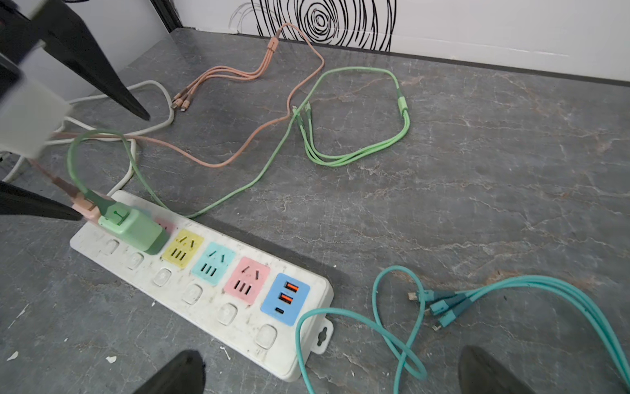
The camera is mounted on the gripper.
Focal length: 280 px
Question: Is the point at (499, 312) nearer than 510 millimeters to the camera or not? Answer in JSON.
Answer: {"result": true}

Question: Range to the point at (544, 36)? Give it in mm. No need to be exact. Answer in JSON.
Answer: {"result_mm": 362}

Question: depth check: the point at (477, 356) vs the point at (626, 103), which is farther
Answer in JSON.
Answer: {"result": "point at (626, 103)"}

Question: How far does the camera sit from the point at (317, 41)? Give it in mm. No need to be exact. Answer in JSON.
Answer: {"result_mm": 569}

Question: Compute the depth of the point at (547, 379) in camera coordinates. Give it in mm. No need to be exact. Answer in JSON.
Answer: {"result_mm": 188}

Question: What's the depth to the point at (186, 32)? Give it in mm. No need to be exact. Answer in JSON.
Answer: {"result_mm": 673}

